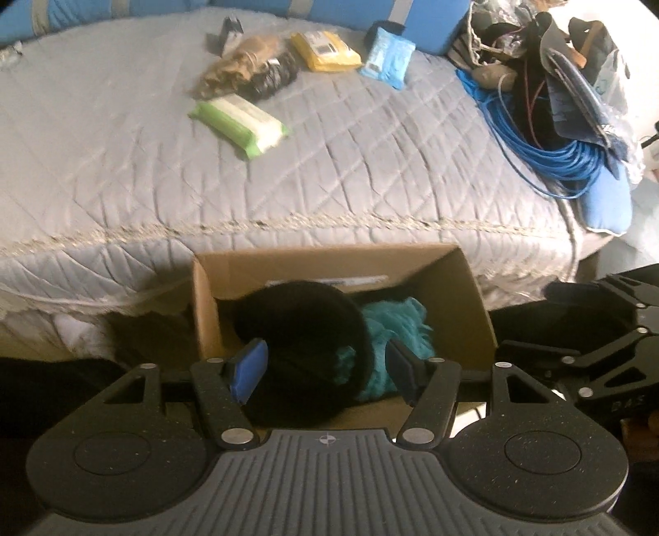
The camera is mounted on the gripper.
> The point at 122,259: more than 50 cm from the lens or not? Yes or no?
No
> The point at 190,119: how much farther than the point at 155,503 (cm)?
25
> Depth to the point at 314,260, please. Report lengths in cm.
26
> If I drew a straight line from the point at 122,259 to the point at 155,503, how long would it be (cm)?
27
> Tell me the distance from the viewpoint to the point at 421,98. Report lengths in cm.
46
